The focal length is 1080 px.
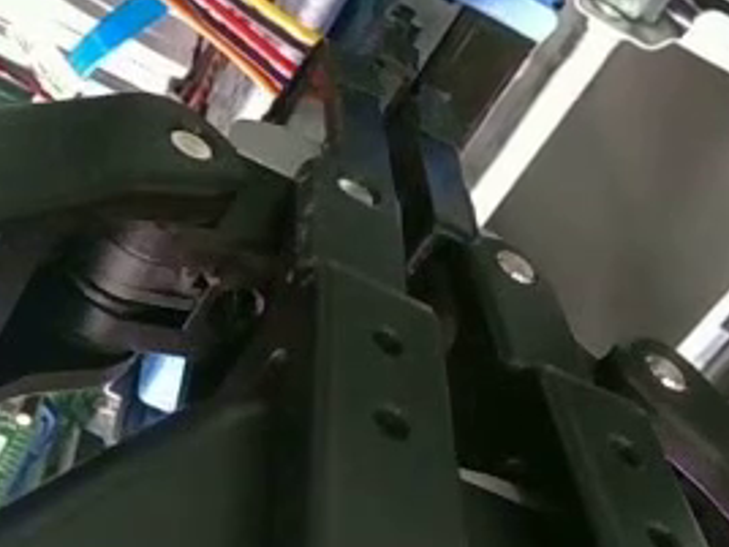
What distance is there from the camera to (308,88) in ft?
0.494

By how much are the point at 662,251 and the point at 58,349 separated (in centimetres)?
14.9

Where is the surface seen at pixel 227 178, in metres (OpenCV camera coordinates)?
(-0.015, -0.011, 0.117)

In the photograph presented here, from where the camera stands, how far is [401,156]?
0.147 metres

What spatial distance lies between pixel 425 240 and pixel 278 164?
0.021m

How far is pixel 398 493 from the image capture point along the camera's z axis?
7.8cm

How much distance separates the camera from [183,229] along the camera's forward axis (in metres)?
0.111

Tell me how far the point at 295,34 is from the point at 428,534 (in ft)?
0.318

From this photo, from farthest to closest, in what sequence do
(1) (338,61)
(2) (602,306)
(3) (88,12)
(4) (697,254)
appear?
(3) (88,12), (2) (602,306), (4) (697,254), (1) (338,61)

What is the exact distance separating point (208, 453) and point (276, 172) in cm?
4.7

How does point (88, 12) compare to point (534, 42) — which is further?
point (88, 12)

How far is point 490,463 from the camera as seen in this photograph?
10.9 cm

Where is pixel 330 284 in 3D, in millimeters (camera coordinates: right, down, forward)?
(-3, 1, 97)

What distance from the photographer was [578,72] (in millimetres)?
167

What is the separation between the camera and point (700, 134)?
23.0cm

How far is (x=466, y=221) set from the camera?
0.446 ft

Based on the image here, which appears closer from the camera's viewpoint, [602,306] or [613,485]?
[613,485]

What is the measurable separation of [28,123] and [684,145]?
169 mm

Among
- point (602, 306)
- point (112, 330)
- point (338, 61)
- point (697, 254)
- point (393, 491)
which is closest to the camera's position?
point (393, 491)

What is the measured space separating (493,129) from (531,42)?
1.6 centimetres

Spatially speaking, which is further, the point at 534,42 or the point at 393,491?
the point at 534,42

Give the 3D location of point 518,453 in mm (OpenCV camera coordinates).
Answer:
(15, 17, 105)

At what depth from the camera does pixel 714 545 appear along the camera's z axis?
113mm
